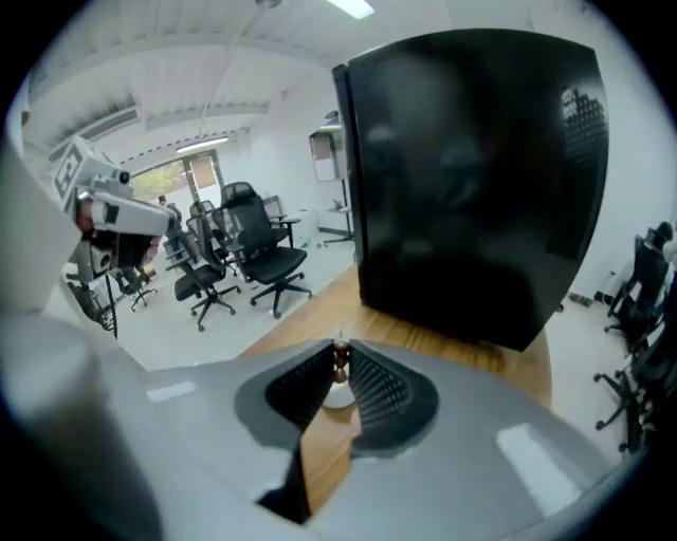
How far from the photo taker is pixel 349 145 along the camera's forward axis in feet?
0.717

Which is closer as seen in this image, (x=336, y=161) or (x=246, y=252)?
(x=246, y=252)

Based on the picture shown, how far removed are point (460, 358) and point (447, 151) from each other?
337 millimetres

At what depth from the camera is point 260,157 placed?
3.424 meters

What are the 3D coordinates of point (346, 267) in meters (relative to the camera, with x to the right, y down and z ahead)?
(0.074, 0.024, 1.908)

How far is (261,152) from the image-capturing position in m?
3.299

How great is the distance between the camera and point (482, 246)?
0.560ft

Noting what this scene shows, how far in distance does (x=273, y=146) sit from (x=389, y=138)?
4.023 m

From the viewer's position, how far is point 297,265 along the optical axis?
1.323m

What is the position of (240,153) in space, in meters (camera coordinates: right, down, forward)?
(-2.985, -3.366, 3.712)

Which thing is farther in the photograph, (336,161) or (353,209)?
(336,161)

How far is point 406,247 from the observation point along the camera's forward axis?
9.82 inches

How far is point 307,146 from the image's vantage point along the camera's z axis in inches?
92.78

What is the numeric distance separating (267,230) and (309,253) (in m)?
0.964

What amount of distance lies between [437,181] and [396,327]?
0.287 meters

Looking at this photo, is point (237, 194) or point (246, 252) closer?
point (237, 194)

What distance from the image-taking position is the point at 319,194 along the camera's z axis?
2703 millimetres

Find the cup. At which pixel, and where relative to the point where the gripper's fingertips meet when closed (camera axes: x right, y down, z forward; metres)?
[335, 398], offset (0.001, 0.129, 0.073)
